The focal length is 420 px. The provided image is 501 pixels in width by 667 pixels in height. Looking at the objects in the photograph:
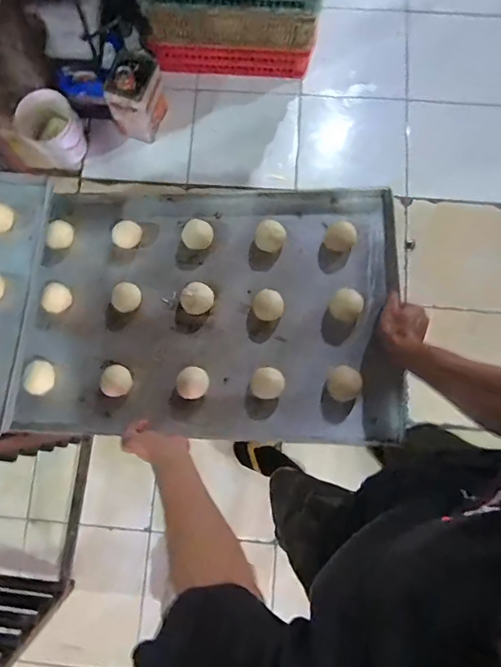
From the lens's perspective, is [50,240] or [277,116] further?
[277,116]

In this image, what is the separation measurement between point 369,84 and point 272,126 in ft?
1.575

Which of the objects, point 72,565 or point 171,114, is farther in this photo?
point 171,114

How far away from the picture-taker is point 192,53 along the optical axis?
61.08 inches

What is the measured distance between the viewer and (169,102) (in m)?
1.568

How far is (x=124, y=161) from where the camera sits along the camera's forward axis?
62.70 inches

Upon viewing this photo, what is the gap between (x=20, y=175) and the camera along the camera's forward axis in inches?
28.92

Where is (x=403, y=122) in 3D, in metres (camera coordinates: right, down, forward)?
(0.592, -0.845, 1.709)

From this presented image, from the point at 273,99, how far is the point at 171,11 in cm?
44.7

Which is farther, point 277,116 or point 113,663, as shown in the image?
point 277,116

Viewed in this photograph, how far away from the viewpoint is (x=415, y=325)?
2.255ft

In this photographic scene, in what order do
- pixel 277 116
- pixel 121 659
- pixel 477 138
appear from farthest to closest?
pixel 477 138 → pixel 277 116 → pixel 121 659

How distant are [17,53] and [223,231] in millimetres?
1051

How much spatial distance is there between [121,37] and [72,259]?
50.72 inches

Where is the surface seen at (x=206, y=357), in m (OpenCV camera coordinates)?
(-0.083, 0.040, 0.749)

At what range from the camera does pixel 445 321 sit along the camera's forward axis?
1.580m

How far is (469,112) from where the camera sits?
1.748 m

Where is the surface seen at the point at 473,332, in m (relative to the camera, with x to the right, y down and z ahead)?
(0.775, -0.011, 1.570)

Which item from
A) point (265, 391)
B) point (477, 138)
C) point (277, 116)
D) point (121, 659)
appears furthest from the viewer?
point (477, 138)

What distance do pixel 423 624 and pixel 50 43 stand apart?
1.786 meters

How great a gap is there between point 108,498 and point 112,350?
2.887ft

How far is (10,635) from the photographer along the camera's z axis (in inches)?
38.96

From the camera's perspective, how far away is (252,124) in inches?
59.12
